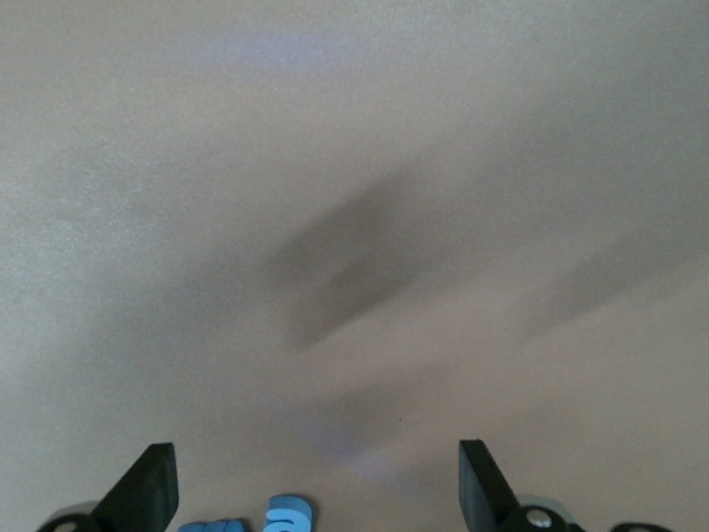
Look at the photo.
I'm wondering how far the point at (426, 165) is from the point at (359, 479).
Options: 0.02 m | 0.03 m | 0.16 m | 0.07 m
0.16 m
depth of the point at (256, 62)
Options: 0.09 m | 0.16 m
0.16 m
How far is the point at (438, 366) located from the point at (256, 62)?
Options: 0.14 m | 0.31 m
0.14 m
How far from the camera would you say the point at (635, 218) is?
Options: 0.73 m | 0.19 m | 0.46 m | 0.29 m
0.19 m
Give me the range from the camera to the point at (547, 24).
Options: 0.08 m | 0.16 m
0.16 m
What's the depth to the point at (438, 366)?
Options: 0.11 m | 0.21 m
0.21 m
